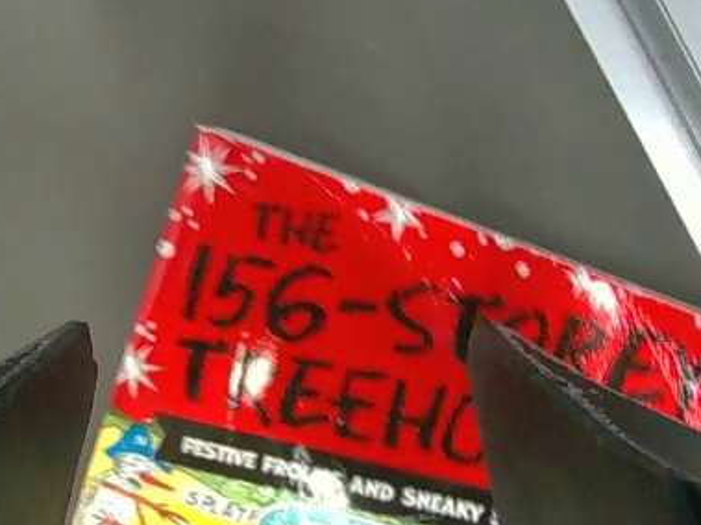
The separation between the fingertips and the red booklet at <283, 516> measures 1.8in.
